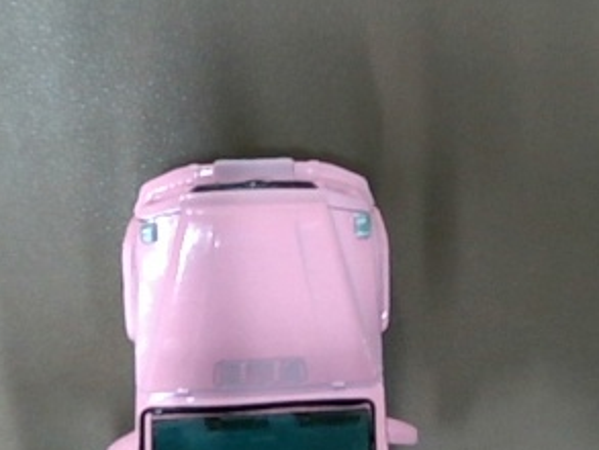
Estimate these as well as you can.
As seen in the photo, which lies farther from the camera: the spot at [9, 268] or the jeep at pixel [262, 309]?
The spot at [9, 268].

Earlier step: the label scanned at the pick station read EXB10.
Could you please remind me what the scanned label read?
It read EXB10.

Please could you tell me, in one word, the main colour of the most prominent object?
Pink

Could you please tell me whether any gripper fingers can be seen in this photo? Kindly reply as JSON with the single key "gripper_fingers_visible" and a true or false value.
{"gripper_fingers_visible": false}

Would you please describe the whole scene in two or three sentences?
A toy vehicle is seen from above, with its bonnet, dark windscreen and side mirrors in view. Its rear part is cut off by the bottom edge of the photo. It rests on a plain, dull greyish surface with nothing else clearly visible around it.

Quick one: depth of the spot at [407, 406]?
About 6.9 inches.

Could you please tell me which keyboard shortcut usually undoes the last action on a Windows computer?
Ctrl+Z

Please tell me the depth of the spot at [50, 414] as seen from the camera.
About 6.7 inches.

